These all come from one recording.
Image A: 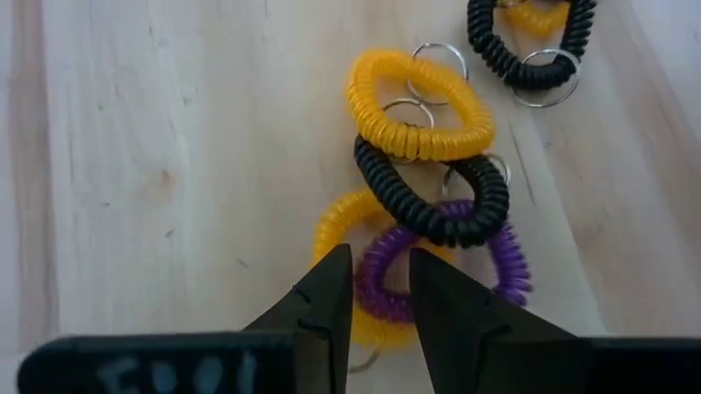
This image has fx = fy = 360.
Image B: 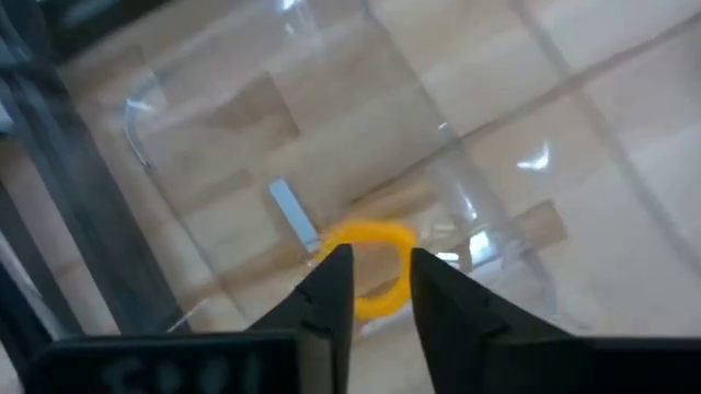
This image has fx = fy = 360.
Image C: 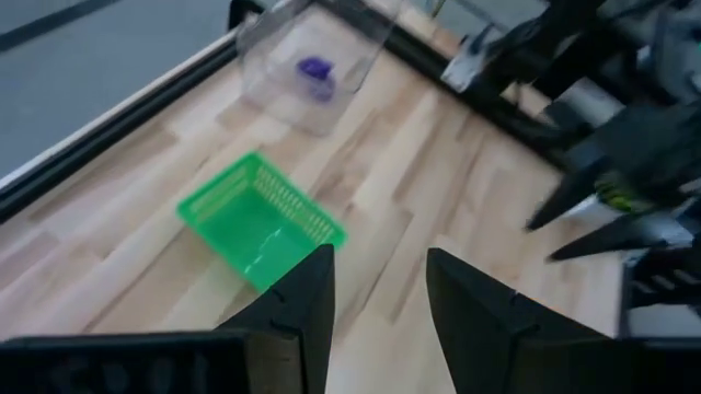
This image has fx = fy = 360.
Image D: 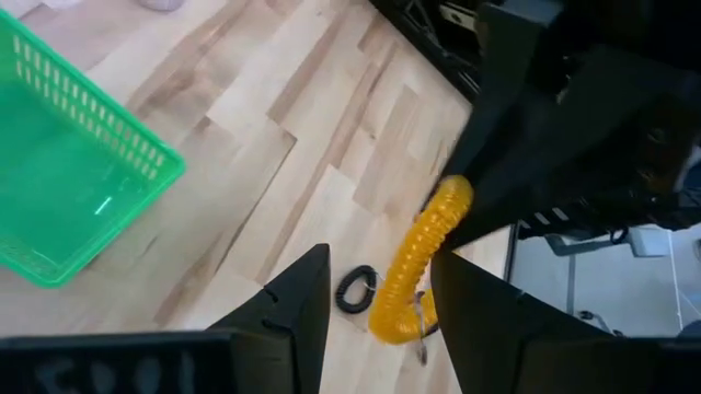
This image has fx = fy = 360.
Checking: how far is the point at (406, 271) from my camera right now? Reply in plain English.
Along the camera's viewing axis, the point at (406, 271) is 4.8 in out.
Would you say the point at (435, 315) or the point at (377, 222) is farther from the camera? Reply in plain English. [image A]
Looking at the point at (435, 315) and the point at (377, 222), the one further back is the point at (377, 222).
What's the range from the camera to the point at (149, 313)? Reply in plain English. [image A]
In camera coordinates, the point at (149, 313) has a depth of 4.3 in.
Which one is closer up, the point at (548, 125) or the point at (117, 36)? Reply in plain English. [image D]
Looking at the point at (548, 125) and the point at (117, 36), what sits nearer the lens is the point at (548, 125).
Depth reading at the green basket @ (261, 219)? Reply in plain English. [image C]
The camera sees the green basket @ (261, 219) at a depth of 17.2 in.
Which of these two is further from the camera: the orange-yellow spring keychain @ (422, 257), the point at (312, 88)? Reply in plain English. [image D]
Between the orange-yellow spring keychain @ (422, 257) and the point at (312, 88), the greater distance from the camera belongs to the point at (312, 88).
